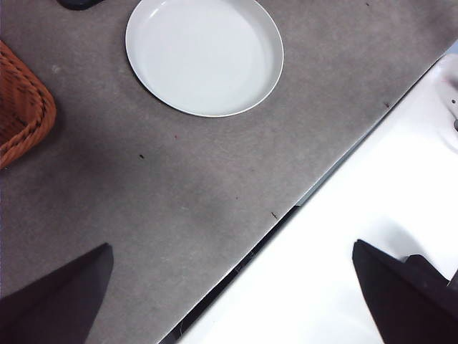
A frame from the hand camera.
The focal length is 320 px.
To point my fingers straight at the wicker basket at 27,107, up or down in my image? Up
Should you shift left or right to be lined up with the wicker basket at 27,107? Left
